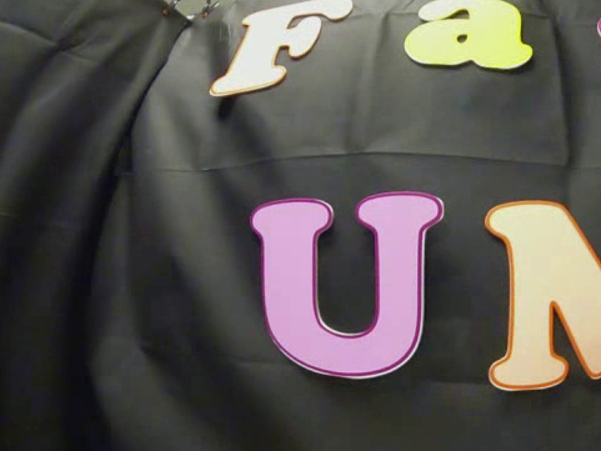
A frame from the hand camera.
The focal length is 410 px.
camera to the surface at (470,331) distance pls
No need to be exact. The range from the camera to the surface at (470,331) is 47 centimetres.
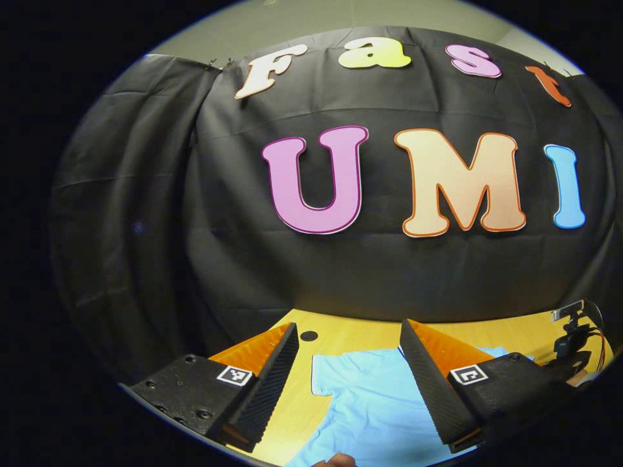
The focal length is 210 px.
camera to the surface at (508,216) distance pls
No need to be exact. The range from the camera to the surface at (508,216) is 31 centimetres.
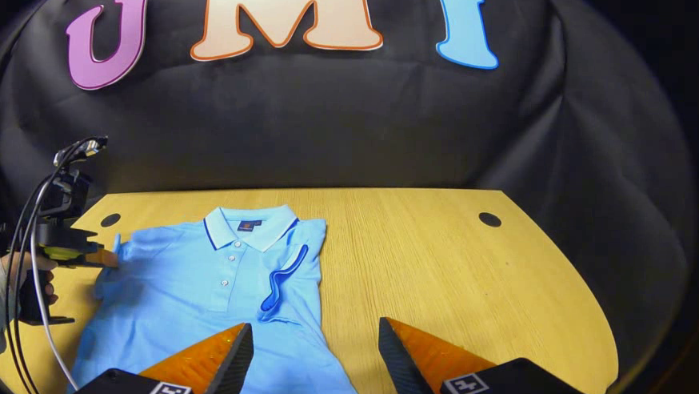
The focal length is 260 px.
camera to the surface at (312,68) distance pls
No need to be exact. The range from the camera to the surface at (312,68) is 41 centimetres.
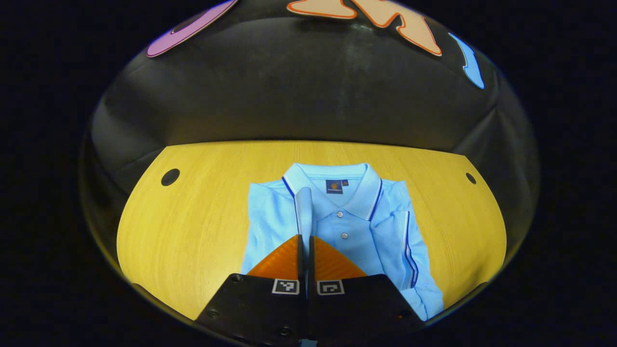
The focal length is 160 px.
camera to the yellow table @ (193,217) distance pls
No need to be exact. The range from the camera to the yellow table @ (193,217) is 18 centimetres.
